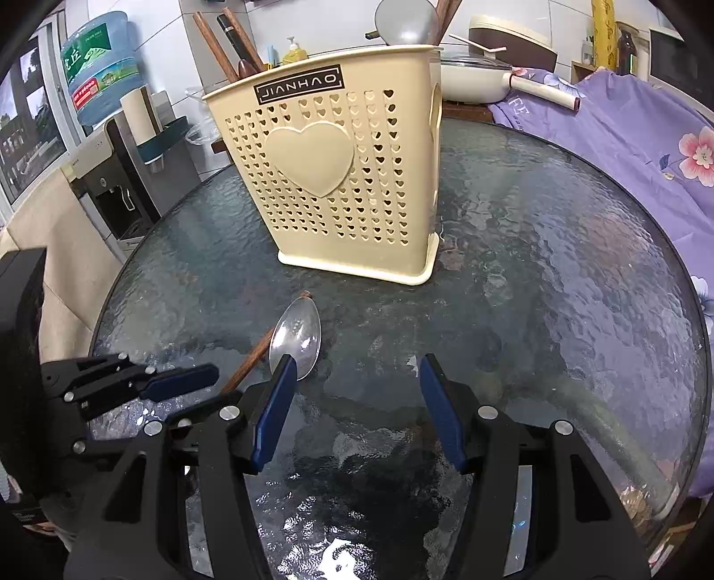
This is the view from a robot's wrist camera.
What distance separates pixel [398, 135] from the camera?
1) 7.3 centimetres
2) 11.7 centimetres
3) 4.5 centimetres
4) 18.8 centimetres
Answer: 2) 11.7 centimetres
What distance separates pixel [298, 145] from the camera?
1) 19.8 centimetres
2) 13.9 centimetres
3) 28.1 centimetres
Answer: 2) 13.9 centimetres
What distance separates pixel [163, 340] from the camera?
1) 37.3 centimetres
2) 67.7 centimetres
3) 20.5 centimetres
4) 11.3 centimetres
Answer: 3) 20.5 centimetres
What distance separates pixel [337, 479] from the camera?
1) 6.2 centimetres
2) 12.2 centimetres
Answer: 2) 12.2 centimetres
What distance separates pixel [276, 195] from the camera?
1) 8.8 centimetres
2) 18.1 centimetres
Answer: 2) 18.1 centimetres
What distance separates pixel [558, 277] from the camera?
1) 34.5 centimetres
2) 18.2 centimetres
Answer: 2) 18.2 centimetres
